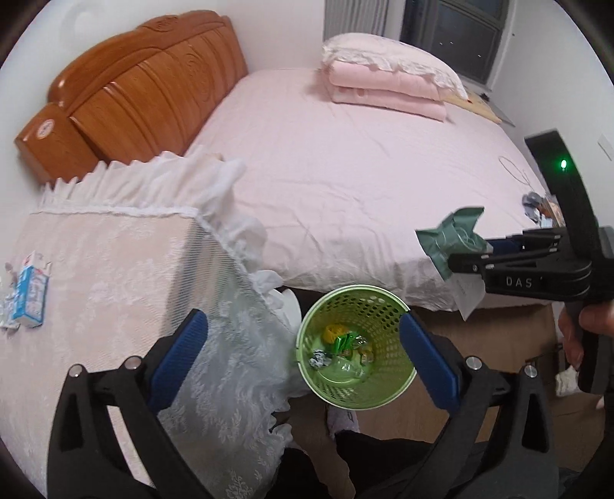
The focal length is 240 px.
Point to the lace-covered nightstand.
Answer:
(115, 269)

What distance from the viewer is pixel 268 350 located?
0.428 metres

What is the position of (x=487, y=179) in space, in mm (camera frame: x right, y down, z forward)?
(814, -312, 767)

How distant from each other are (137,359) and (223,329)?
0.233m

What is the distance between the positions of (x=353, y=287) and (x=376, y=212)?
25.8 centimetres

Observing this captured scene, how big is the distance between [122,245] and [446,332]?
1207 mm

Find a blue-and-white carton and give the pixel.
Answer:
(33, 292)

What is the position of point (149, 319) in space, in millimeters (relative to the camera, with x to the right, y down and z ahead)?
(-140, 64, 177)

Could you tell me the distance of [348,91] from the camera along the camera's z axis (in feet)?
3.126

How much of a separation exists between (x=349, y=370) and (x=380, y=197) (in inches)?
20.77

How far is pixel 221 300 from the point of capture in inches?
11.11

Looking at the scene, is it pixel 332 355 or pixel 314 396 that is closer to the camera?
pixel 332 355

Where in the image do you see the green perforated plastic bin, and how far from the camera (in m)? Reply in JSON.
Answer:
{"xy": [357, 346], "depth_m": 0.673}

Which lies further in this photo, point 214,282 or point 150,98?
point 150,98

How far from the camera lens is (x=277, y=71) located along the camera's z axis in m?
1.293

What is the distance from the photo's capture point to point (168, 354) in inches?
2.84

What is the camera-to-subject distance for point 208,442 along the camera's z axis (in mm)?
215

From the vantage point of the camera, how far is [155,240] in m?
0.220

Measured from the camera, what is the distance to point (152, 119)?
56.6 cm

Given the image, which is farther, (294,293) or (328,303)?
(294,293)
